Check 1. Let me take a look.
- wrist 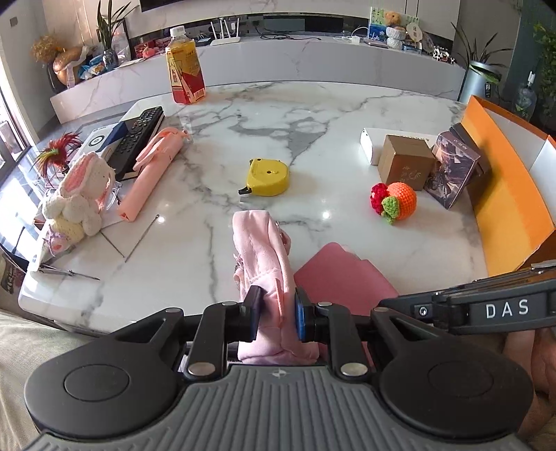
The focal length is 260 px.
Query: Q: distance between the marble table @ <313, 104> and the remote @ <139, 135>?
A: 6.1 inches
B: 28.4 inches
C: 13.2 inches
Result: C
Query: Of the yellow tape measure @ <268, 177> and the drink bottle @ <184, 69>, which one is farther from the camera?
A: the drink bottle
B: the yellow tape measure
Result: A
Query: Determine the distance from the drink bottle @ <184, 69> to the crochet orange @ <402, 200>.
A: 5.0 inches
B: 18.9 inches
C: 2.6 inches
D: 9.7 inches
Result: B
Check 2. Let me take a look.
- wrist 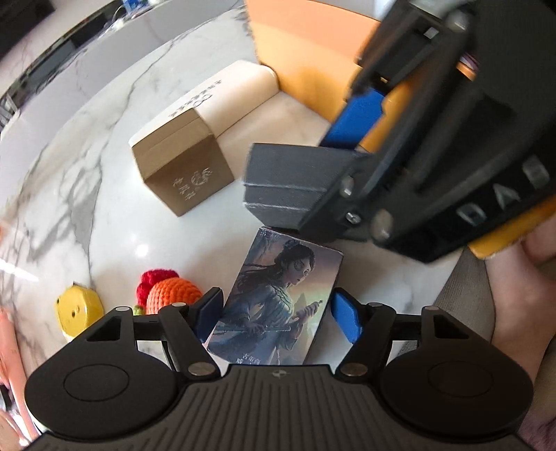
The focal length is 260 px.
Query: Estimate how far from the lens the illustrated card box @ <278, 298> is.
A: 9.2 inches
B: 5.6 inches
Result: B
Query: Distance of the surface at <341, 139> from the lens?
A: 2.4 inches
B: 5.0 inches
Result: B
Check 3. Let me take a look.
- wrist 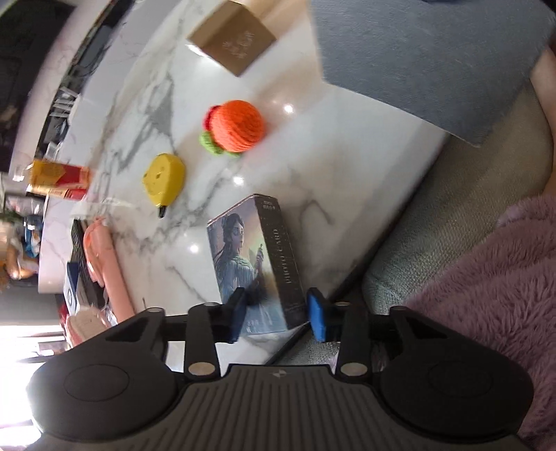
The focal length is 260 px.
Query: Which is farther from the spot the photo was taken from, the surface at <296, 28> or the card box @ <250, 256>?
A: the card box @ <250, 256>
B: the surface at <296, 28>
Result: B
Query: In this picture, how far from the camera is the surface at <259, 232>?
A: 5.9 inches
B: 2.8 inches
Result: A
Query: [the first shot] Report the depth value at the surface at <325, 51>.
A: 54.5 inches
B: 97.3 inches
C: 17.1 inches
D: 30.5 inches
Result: A
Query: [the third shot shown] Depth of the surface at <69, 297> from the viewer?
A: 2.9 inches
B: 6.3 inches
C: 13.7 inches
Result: C
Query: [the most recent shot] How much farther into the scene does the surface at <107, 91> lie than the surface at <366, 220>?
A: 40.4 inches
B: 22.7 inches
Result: A
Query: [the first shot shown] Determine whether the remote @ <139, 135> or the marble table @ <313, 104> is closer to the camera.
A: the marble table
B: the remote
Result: B
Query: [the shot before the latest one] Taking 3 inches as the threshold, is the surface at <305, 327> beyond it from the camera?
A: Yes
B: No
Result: A
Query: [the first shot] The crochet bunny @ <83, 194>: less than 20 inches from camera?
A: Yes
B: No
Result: A
